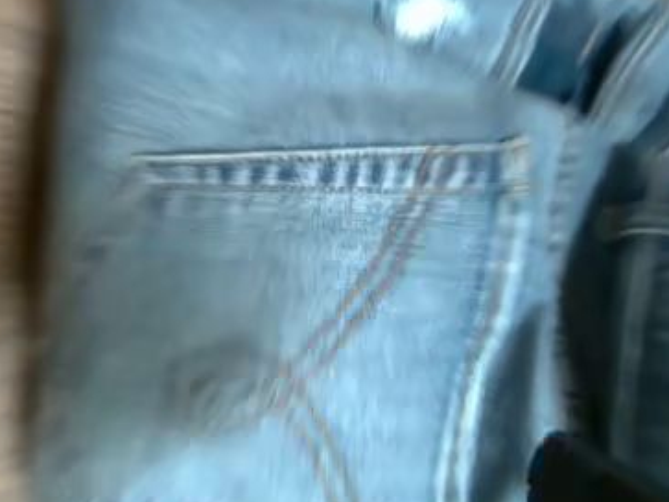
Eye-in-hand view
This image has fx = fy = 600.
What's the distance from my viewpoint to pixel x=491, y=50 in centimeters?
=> The depth is 26.5 cm.
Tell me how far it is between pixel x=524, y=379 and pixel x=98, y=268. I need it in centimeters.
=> Roughly 22.0 cm.
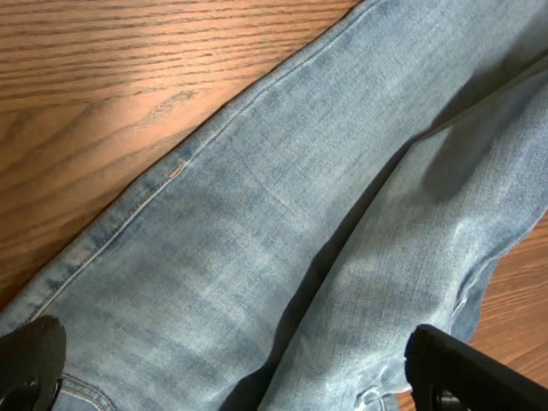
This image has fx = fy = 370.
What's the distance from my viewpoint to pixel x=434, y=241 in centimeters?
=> The depth is 21.9 cm.
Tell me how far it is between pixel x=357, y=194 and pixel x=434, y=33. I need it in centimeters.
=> Roughly 11.8 cm.
